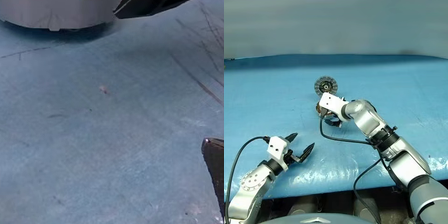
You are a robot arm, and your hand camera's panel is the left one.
**What's the z-distance of the point at [155, 137] from the camera (metres)?**
0.153 m

**please estimate depth for the point at [46, 206]
(in metres)**
0.120 m

**is the point at [2, 210] behind the point at [87, 66] depth-wise
(yes/no)**
no

**Checking: how far is the point at [116, 108] from my camera right now (metres)?**
0.162 m

**I need the actual distance from the point at [46, 206] to the point at [156, 102], not the on-screen one. (in metres)**
0.078 m

